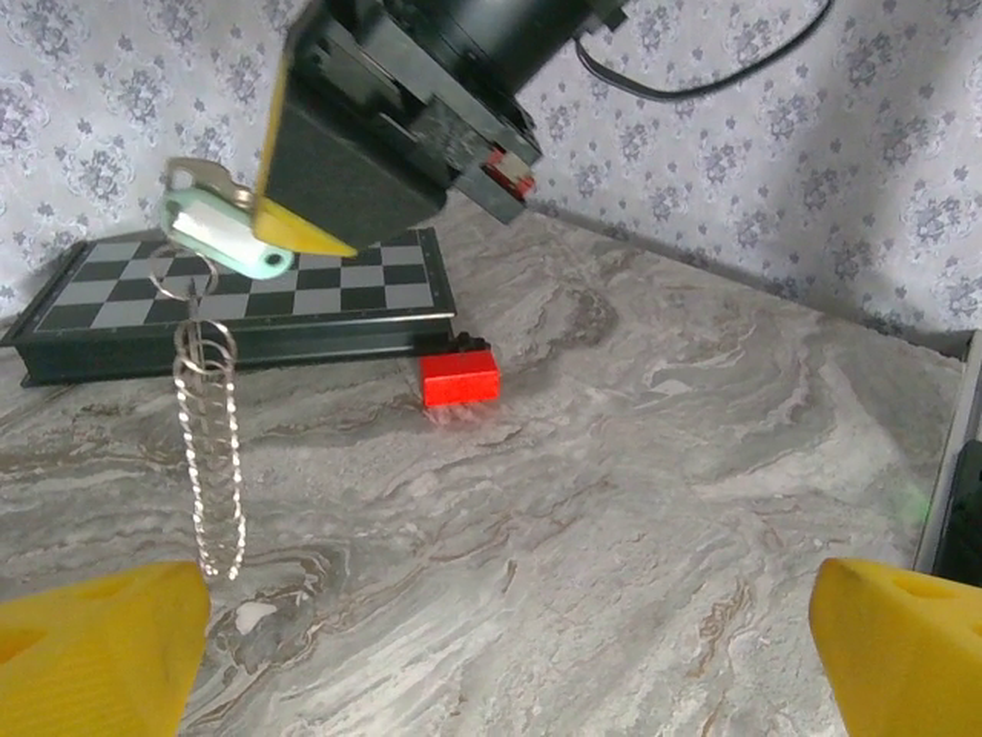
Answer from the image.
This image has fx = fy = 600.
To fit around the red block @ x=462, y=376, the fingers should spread 4 centimeters.
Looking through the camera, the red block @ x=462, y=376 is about 47 centimeters away.
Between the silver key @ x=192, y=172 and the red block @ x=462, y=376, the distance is 30 centimeters.
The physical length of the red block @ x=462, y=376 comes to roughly 6 centimeters.
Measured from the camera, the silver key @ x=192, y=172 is 19 centimeters away.
